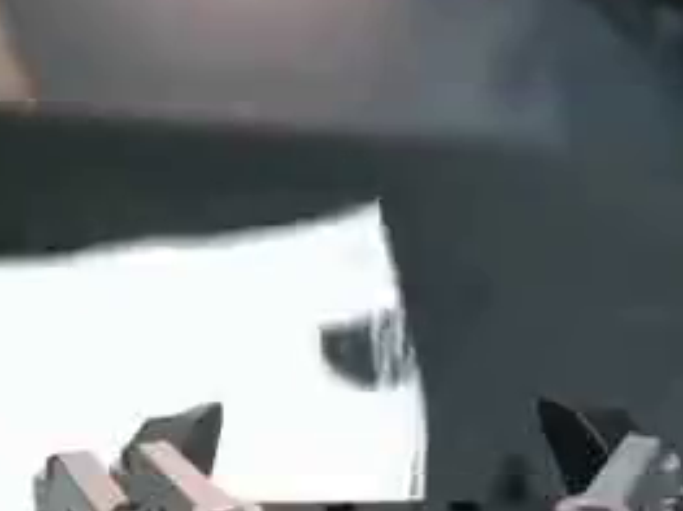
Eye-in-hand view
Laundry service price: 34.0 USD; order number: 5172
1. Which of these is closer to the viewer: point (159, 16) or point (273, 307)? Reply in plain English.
The nearer one is point (273, 307).
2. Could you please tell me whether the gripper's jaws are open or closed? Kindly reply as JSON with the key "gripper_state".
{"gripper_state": "open"}
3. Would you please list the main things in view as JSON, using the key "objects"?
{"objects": ["white cloth-like item with a dark patch", "dark surface", "two gripper jaws"]}
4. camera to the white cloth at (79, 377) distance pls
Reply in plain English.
Its depth is about 254 millimetres.
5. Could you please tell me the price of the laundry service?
The laundry service price is 34.0 USD.
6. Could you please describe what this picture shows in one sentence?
A bright white, cloth-like item with a dark patch near its right edge lies on a dark surface, with two gripper jaws visible at the bottom of the view.
